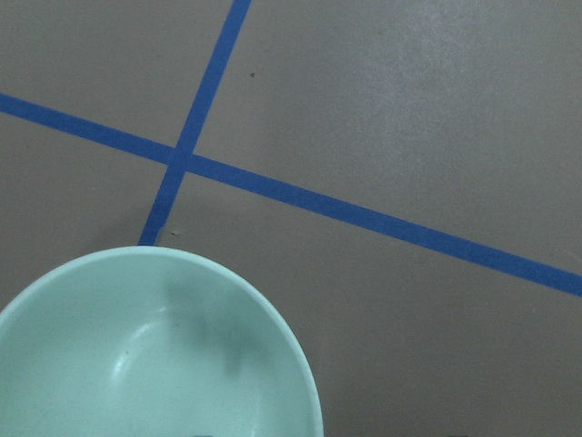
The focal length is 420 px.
Prompt: Camera-to-spot at pixel (x=9, y=135) range? Round it.
Response: 23 cm

Prompt: Between the spot at pixel (x=88, y=201) and the spot at pixel (x=190, y=293), which is further from where the shot was taken?
Response: the spot at pixel (x=88, y=201)

Prompt: Please tell me the depth of the spot at pixel (x=165, y=82) as seen from the camera. Round it.
Response: 23 cm

Prompt: What depth does the camera see the spot at pixel (x=557, y=259) at? Round it.
Response: 21 cm

Prompt: camera to the spot at pixel (x=231, y=243) distance pls
Round it.
Response: 22 cm

Prompt: How far is the spot at pixel (x=103, y=80) from me, looking through this camera? Round it.
Response: 23 cm

